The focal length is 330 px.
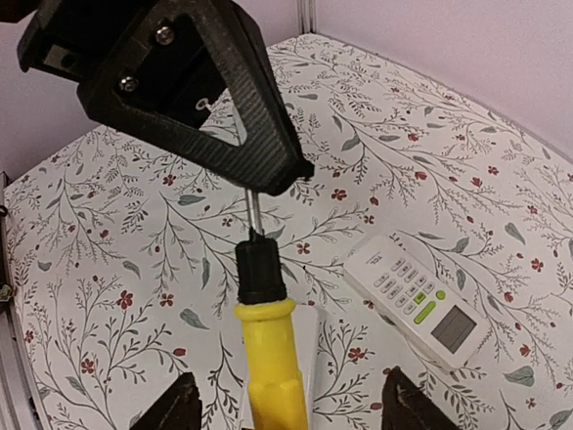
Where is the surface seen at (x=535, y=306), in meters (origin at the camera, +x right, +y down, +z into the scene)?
(0.243, 0.089, 0.255)

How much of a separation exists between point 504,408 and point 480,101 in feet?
1.605

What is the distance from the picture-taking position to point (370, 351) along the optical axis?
0.252 m

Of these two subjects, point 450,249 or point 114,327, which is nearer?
point 114,327

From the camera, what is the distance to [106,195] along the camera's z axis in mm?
389

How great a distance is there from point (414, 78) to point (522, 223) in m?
0.326

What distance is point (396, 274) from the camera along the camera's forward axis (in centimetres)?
27.8

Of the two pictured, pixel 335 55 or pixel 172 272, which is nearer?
pixel 172 272

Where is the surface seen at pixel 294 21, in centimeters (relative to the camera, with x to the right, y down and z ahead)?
(2.0, -46.0, 70.1)

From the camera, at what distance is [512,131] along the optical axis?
0.423 m

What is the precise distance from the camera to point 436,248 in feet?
1.014

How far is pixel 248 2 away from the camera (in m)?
0.600

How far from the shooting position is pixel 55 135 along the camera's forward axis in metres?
0.492

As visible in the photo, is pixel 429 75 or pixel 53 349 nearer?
pixel 53 349

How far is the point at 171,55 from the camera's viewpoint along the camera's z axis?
3.99 inches

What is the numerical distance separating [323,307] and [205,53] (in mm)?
229

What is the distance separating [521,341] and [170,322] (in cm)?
32.2

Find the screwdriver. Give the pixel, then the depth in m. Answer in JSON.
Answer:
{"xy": [270, 346], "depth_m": 0.091}
